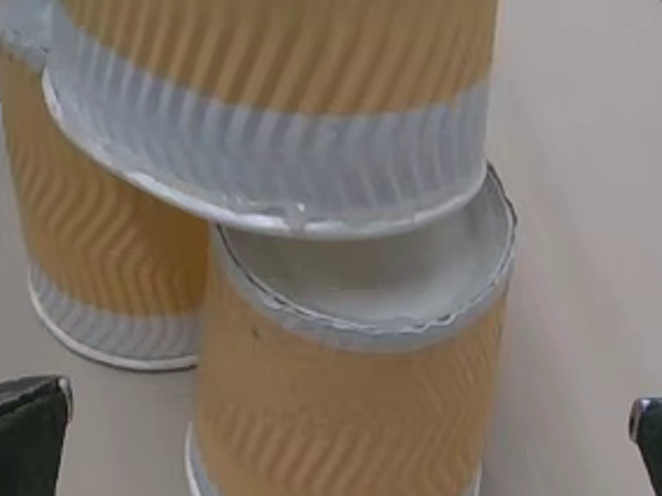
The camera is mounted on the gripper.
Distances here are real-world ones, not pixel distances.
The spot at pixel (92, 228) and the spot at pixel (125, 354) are forty millimetres apart.
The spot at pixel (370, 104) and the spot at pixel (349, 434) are sixty millimetres apart.
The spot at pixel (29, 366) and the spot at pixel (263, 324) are one hundred eleven millimetres apart.
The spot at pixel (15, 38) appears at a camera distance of one hundred eighty-six millimetres.
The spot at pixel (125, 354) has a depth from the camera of two hundred twenty-eight millimetres.
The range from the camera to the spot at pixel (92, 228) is two hundred two millimetres.
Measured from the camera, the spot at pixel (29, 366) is two hundred thirty-seven millimetres away.
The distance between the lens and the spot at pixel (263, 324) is one hundred fifty-two millimetres.
